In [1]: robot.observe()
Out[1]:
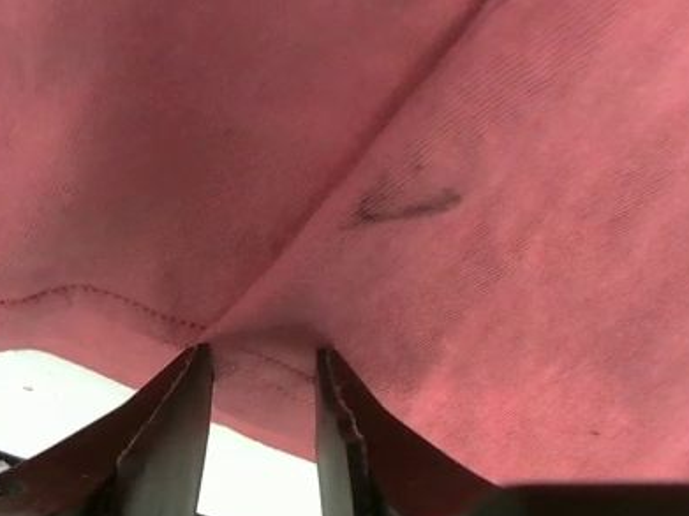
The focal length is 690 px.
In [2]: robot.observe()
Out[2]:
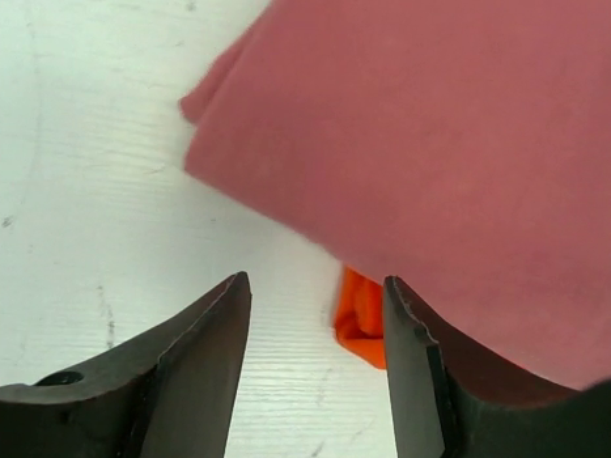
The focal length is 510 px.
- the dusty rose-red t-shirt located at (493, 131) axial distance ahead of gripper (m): 0.101
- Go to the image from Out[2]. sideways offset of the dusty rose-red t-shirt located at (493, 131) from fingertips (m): right by 0.077
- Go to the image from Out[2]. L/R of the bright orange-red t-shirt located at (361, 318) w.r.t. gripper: right
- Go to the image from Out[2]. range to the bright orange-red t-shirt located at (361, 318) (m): 0.256
